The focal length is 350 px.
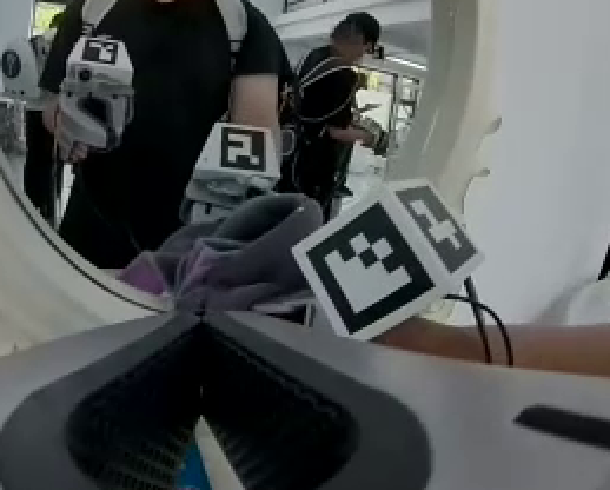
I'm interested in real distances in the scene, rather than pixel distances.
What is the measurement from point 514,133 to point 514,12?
0.146 meters

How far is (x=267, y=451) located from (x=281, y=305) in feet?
0.496

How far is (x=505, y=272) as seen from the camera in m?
0.566

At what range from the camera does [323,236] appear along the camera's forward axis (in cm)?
20.6

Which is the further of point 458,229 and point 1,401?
point 458,229

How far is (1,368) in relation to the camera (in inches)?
2.51

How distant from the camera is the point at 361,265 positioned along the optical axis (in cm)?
19.7

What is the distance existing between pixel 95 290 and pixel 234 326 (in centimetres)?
19.3

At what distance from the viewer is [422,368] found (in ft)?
0.283

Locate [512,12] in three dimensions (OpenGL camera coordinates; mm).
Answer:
(261, 247, -354)

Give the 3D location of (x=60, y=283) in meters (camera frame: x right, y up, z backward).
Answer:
(-0.159, -0.034, -0.205)

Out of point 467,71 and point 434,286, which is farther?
point 467,71

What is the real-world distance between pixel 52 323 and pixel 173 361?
0.585 feet

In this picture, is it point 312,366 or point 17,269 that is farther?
point 17,269

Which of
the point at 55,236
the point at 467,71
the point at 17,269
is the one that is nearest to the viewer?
the point at 17,269

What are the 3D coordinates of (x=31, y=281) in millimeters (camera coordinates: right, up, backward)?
(-170, -34, -190)

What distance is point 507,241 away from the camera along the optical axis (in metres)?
0.529

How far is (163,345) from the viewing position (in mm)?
91

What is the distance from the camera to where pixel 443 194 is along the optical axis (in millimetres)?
394

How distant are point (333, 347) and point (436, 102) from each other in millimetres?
356

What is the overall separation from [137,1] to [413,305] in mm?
653

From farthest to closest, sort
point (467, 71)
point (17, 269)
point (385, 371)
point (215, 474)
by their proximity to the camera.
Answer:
point (467, 71), point (215, 474), point (17, 269), point (385, 371)

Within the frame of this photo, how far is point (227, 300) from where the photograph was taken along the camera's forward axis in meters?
0.259
